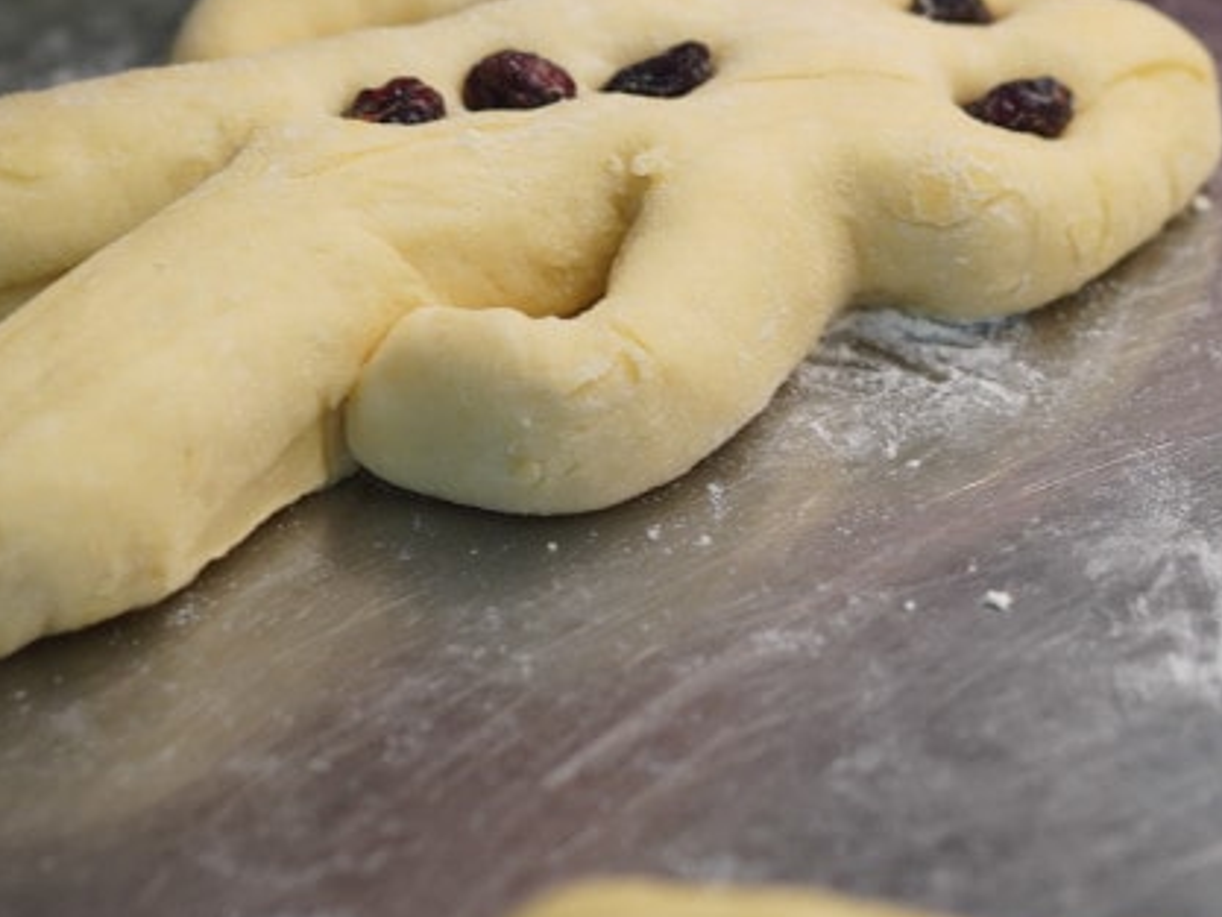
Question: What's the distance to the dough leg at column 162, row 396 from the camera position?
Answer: ~408 millimetres.

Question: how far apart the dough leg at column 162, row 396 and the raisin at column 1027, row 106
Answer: ~112 millimetres.

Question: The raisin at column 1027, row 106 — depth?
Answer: ~457 millimetres.

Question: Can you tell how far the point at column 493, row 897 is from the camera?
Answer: ~381 millimetres.

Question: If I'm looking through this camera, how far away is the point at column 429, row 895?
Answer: ~382 millimetres.

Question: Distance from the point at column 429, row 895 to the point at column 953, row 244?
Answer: ~106 millimetres.

